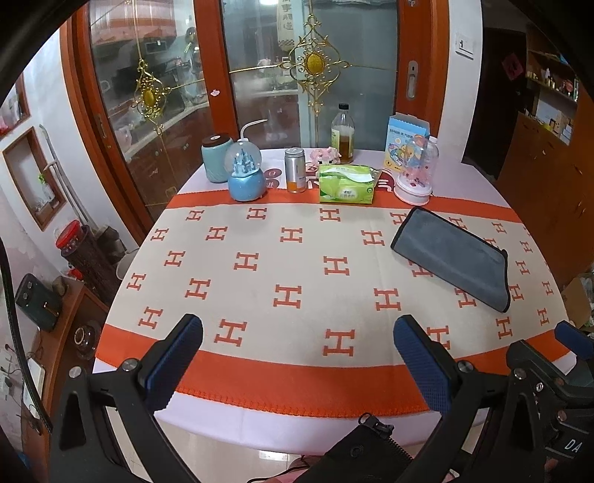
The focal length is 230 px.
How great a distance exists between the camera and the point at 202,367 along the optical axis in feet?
1.009

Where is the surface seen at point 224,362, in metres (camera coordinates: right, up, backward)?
(-0.110, -0.172, -0.315)

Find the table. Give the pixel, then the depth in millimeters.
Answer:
(297, 379), 295 millimeters

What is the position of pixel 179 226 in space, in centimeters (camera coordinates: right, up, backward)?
(-30.3, 6.5, -53.9)

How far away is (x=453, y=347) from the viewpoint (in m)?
0.295

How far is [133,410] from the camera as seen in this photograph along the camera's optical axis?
44 mm

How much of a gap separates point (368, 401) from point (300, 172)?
0.519 meters

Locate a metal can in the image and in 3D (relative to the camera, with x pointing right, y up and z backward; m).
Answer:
[295, 171], at (0.001, 0.204, -0.555)

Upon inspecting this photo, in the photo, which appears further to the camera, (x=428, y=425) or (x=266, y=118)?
(x=266, y=118)

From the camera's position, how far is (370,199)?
0.534 meters

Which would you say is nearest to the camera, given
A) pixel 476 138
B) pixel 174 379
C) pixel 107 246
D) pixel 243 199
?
pixel 174 379

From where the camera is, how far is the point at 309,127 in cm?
81.0

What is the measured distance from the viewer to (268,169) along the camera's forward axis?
2.294 feet

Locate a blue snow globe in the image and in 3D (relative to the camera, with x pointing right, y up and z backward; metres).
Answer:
[245,178], at (-0.123, 0.183, -0.539)

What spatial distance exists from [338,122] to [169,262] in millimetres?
616

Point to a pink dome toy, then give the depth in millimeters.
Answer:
(415, 171), 494 millimeters

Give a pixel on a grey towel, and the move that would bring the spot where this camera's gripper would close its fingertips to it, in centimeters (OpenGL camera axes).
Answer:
(455, 258), offset (34.4, 2.0, -27.3)

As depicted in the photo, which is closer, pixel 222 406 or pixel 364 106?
pixel 222 406

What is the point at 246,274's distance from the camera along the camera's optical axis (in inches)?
16.79

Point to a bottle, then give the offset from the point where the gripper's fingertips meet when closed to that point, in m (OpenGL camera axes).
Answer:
[342, 136], offset (0.145, 0.392, -0.502)

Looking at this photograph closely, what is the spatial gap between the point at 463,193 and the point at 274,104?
74.3 cm

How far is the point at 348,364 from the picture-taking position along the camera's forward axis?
30.4 cm

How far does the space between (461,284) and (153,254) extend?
2.237ft
